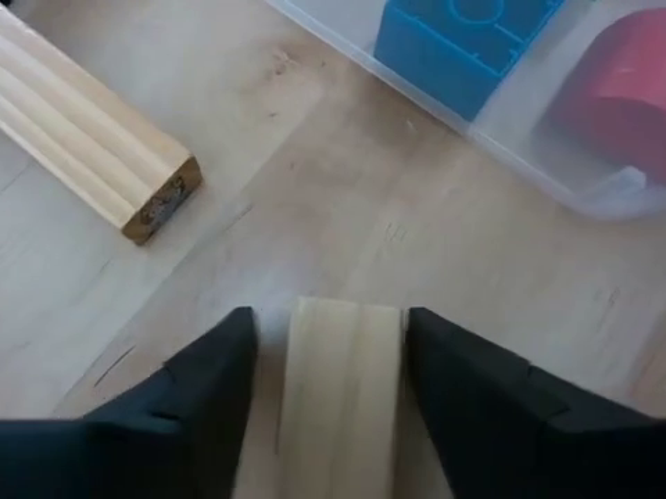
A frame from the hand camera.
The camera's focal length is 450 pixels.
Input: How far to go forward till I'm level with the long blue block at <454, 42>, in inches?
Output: 0.6 inches
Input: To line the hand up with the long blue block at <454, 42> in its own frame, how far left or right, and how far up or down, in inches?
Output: 1.1 inches right and 2.6 inches up
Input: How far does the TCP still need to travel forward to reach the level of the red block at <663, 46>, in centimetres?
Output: 2.2 centimetres
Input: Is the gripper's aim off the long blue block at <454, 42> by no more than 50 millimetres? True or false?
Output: false
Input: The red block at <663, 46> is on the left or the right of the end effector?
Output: right
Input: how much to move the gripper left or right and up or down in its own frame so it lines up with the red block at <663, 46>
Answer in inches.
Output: 3.2 inches right and 2.6 inches up
